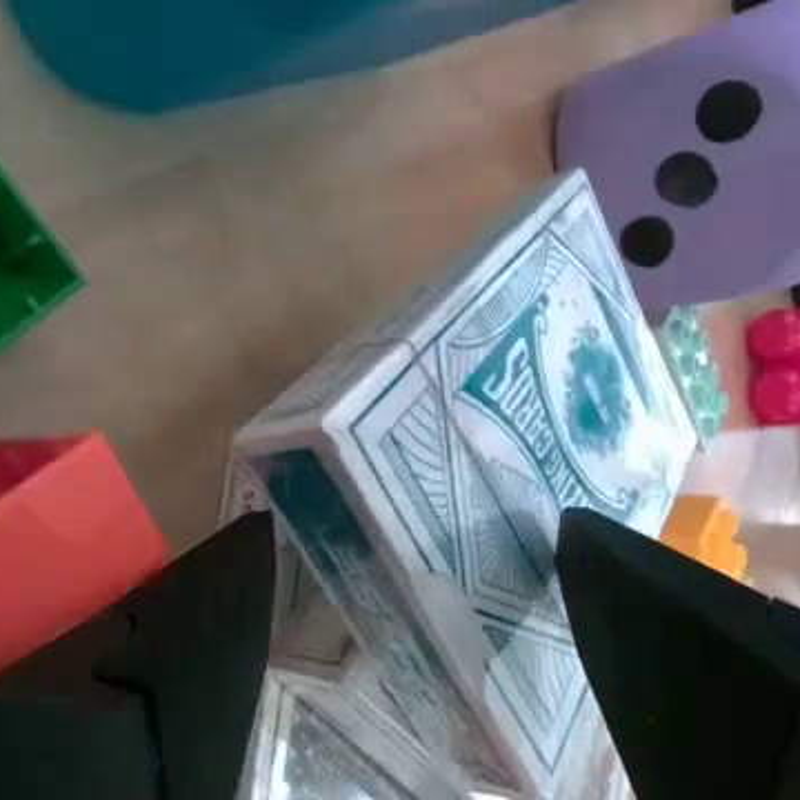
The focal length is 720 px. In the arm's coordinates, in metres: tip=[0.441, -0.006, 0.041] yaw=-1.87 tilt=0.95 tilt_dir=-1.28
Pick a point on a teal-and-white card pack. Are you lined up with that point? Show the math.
Teal-and-white card pack: at (490, 414)
Where the gripper would land, going straight down: (412, 532)
Gap right in the picture ≈ -0.001 m
Gap up in the picture ≈ 0.016 m
Picture right, in the arm's axes = (cos(yaw), sin(yaw)) = (cos(-1.87), sin(-1.87)) = (-0.295, -0.956)
Picture up, in the arm's axes = (-sin(yaw), cos(yaw)) = (0.956, -0.295)
Move = gap right · picture right + gap up · picture up = -0.001 · (-0.295, -0.956) + 0.016 · (0.956, -0.295) = (0.016, -0.004) m
Target = tip + move = (0.441, -0.006) + (0.016, -0.004) = (0.457, -0.010) m
Distance to move = √(0.016² + (-0.004)²) = 0.016 m
Lined up (within 0.02 m)? 0.016 < 0.02, so yes
